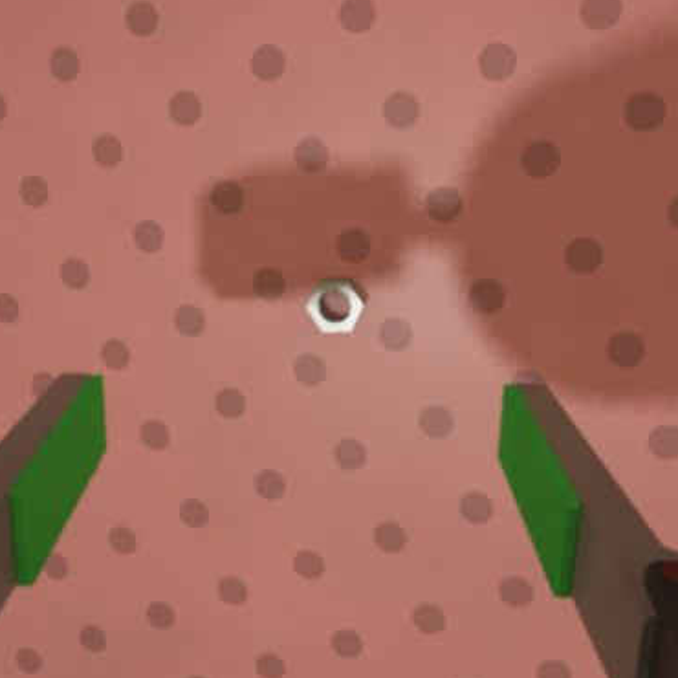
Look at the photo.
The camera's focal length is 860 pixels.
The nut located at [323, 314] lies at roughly 223 mm from the camera.
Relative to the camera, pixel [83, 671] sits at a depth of 273 mm.
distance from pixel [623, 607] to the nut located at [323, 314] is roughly 131 mm
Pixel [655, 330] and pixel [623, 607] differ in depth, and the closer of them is pixel [623, 607].
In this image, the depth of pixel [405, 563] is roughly 240 mm.
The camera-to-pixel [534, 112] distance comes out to 204 mm.
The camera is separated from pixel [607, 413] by 217 mm.
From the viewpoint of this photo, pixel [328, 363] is 230 mm away.
